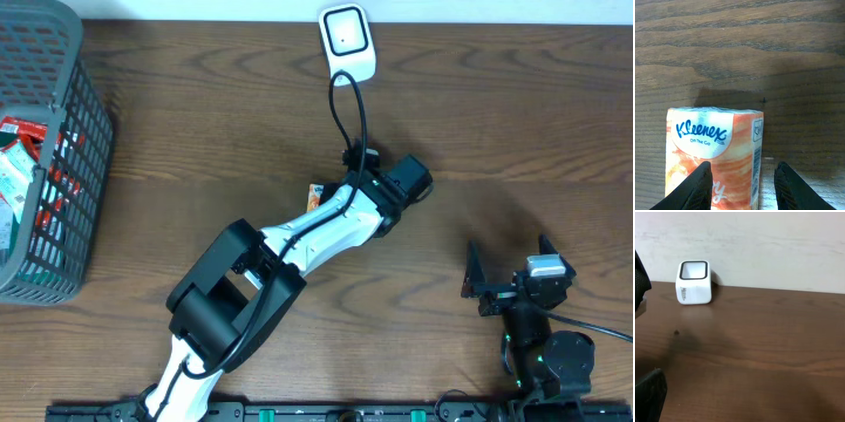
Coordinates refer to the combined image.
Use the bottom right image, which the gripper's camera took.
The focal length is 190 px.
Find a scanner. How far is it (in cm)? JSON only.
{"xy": [694, 281], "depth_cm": 47.8}
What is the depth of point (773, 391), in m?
0.284
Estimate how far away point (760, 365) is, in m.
0.328
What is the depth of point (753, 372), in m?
0.316
